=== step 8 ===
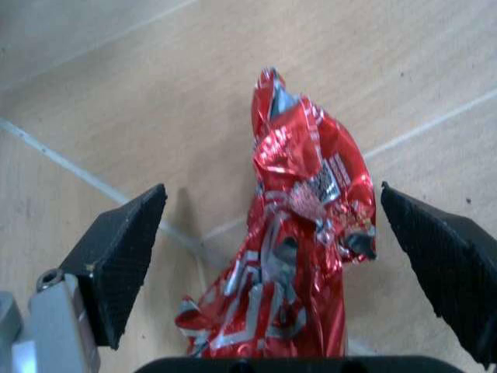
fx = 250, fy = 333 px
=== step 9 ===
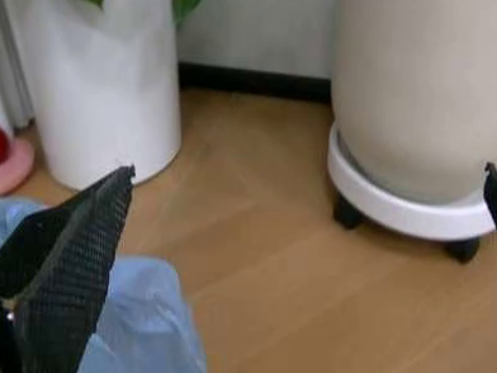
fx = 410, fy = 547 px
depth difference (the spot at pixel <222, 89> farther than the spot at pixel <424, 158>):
64.8 centimeters
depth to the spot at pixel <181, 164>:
104.1 centimeters
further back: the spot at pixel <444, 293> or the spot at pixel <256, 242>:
the spot at pixel <256, 242>
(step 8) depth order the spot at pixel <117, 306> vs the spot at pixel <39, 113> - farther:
the spot at pixel <39, 113>
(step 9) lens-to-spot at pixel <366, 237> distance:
83.8 centimeters
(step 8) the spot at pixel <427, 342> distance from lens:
11.2 centimeters
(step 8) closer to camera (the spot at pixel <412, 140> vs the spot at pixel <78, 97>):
the spot at pixel <412, 140>
